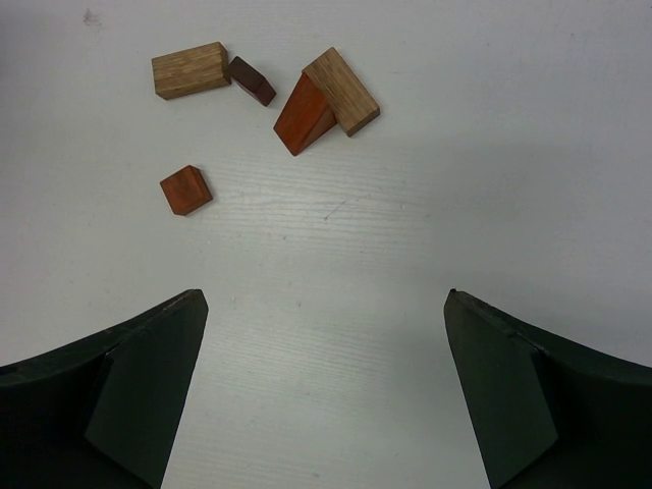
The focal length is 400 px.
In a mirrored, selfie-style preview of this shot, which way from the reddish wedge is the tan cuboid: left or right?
right

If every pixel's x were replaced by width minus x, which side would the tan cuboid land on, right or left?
right

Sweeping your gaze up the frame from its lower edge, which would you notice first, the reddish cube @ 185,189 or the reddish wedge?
the reddish cube

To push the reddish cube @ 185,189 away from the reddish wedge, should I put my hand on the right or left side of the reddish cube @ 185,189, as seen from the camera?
right

